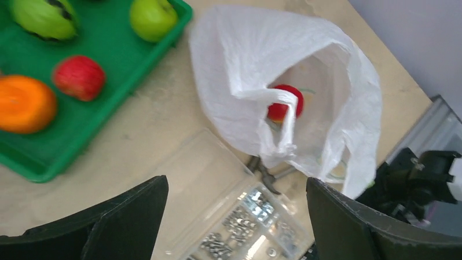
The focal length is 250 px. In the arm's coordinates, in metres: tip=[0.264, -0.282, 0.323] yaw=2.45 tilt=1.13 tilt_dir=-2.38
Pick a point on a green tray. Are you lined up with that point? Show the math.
Green tray: pixel (38, 154)
Where the gripper would land if lowered vertically: (201, 201)
Offset right in the picture: about -0.255 m
Offset up in the picture: about 0.065 m
Picture right, in the arm's axes = (cos(yaw), sin(yaw)) = (cos(2.45), sin(2.45)) = (-0.770, 0.638)
Picture up, in the arm's axes = (-sin(yaw), cos(yaw)) = (-0.638, -0.770)
Move = offset right * picture right + offset up * picture up = -0.255 * (-0.770, 0.638) + 0.065 * (-0.638, -0.770) = (0.155, -0.213) m
Goal = tip + move = (0.264, -0.282) + (0.155, -0.213) = (0.419, -0.495) m
Distance to move = sqrt(0.155^2 + (-0.213)^2) = 0.263 m
Lined up (within 0.02 m)? 0.263 >= 0.02, so no
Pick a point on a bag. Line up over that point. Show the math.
Bag: pixel (261, 48)
Where the gripper would land if lowered vertically: (201, 201)
Offset right in the picture: about 0.047 m
Offset up in the picture: about 0.170 m
Picture right, in the arm's axes = (cos(yaw), sin(yaw)) = (cos(2.45), sin(2.45)) = (-0.770, 0.638)
Picture up, in the arm's axes = (-sin(yaw), cos(yaw)) = (-0.638, -0.770)
Move = offset right * picture right + offset up * picture up = 0.047 * (-0.770, 0.638) + 0.170 * (-0.638, -0.770) = (-0.145, -0.101) m
Goal = tip + move = (0.264, -0.282) + (-0.145, -0.101) = (0.119, -0.383) m
Distance to move = sqrt((-0.145)^2 + (-0.101)^2) = 0.177 m
Lined up already (within 0.02 m)? 0.177 >= 0.02, so no
